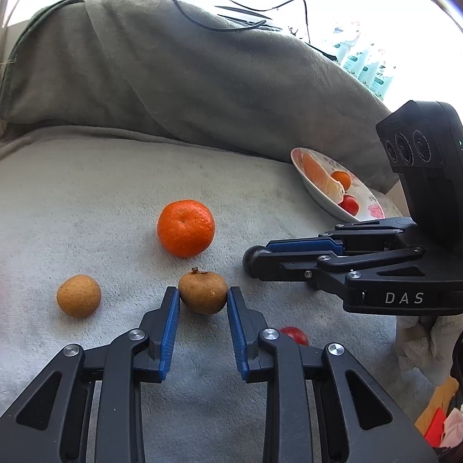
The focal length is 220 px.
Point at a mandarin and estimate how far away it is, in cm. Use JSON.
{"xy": [185, 228], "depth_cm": 14.1}
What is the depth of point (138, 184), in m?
0.20
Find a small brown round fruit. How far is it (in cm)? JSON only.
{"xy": [78, 296], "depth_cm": 10.1}
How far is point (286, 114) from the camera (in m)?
0.25
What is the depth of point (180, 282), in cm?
12.3
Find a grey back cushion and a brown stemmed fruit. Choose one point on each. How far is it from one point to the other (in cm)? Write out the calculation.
Grey back cushion: pixel (172, 78), depth ≈ 20.2 cm
Brown stemmed fruit: pixel (203, 293), depth ≈ 11.5 cm
Gap across the image ≈ 21.4 cm
Depth gap = 20.2 - 11.5 = 8.7 cm
Distance = sqrt(gap across the image^2 + depth gap^2) = sqrt(21.4^2 + 8.7^2) = 23.1 cm
